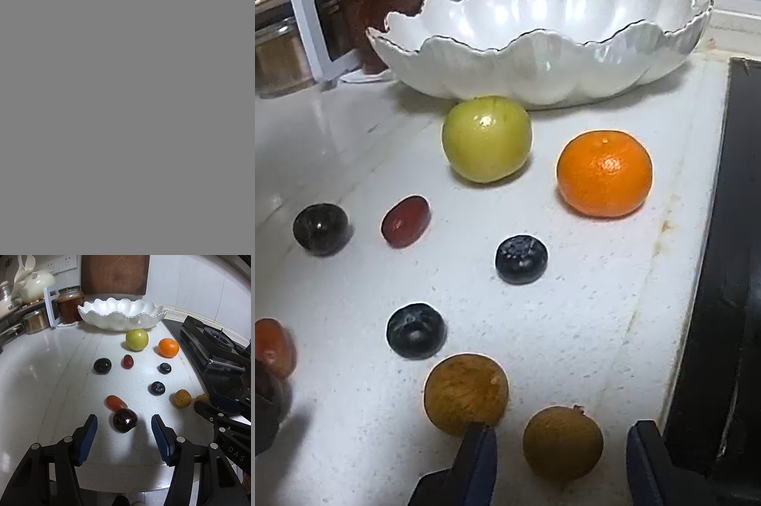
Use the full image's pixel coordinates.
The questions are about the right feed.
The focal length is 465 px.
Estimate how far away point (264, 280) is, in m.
0.209
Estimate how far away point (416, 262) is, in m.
0.207
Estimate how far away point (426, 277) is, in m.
0.199
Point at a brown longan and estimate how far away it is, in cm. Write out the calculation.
Position in the image: (562, 443)
Endpoints: (528, 466), (595, 421)
Span in the image = sqrt((595 - 528)^2 + (466 - 421)^2) = 81 px
Actual span: about 2.3 cm
Depth = focal length * actual span / span in the image = 465 * 2.3 / 81 = 13.2 cm
